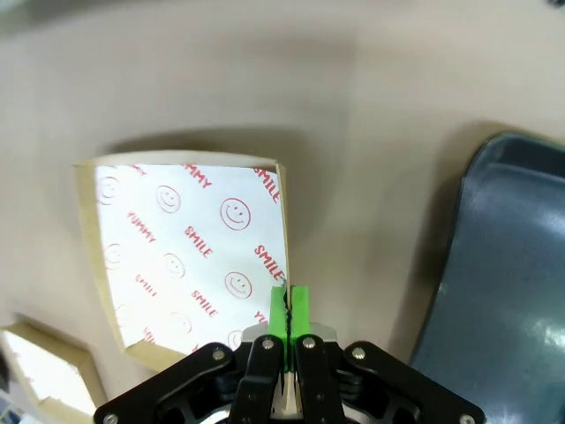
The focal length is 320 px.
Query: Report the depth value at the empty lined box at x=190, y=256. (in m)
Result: 0.172
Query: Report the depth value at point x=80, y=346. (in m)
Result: 0.258
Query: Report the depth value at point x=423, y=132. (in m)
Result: 0.166
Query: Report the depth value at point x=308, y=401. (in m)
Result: 0.075
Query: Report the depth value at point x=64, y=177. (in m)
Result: 0.200
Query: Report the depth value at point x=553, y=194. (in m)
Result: 0.161
